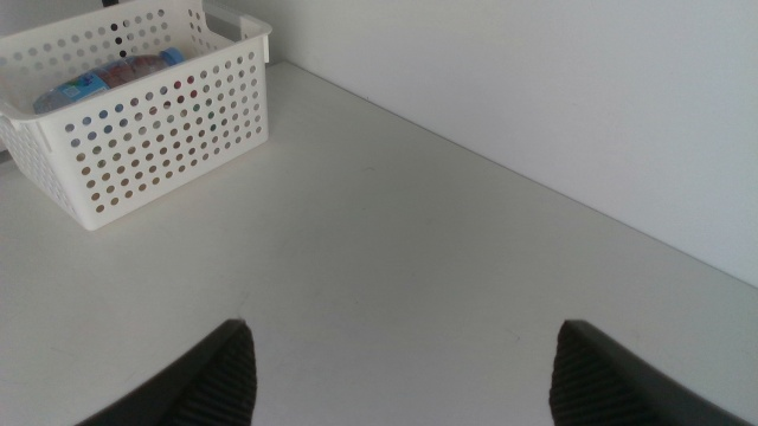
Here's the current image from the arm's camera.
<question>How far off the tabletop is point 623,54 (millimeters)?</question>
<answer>about 189 millimetres</answer>
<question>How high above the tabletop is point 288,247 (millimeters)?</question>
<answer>about 0 millimetres</answer>
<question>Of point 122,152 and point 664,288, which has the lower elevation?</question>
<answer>point 664,288</answer>
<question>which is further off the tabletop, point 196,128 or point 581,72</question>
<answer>point 581,72</answer>
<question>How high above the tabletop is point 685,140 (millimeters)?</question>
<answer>about 128 millimetres</answer>
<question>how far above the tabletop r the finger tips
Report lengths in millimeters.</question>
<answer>about 298 millimetres</answer>
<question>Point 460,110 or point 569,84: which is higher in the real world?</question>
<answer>point 569,84</answer>
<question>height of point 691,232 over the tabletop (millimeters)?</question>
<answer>about 34 millimetres</answer>
